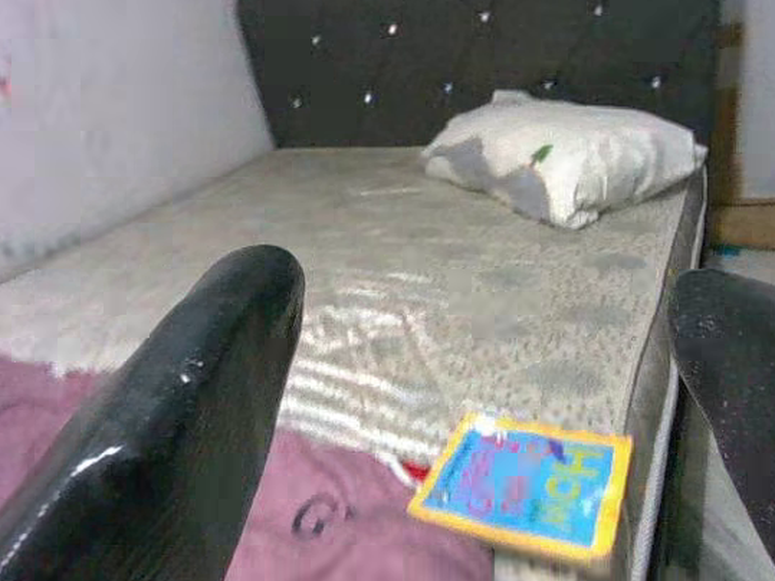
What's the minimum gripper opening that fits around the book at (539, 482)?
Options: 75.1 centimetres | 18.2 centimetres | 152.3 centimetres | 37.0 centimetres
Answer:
18.2 centimetres
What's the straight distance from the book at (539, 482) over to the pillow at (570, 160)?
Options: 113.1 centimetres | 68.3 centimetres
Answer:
68.3 centimetres
